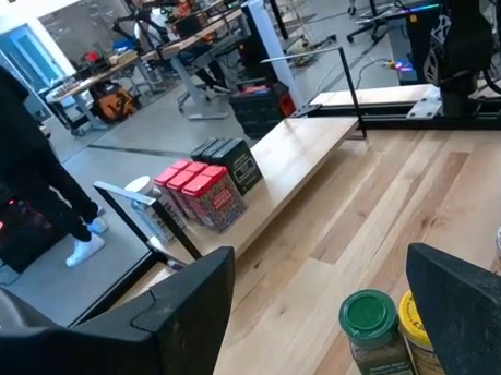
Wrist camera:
Prompt: The green-lidded jar at pixel (367, 309): how far above or below the gripper axis, as the wrist camera sees it?
Response: down: 119 mm

Prompt: What left-right shift would put the TCP in line with the green-lidded jar at pixel (367, 309)?
Response: right: 54 mm

Prompt: How far must the jaws travel forward to reach the level of the green-lidded jar at pixel (367, 309)?
Response: about 132 mm

